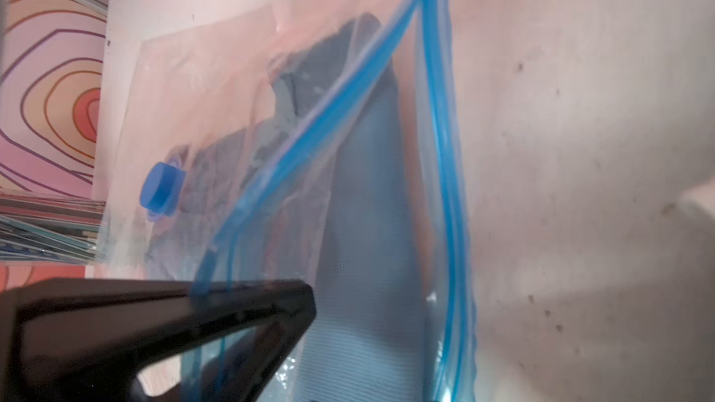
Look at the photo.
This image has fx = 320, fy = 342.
- object width the round blue valve cap at (160, 192): 2.9 cm
- camera depth of the round blue valve cap at (160, 192): 23.4 cm
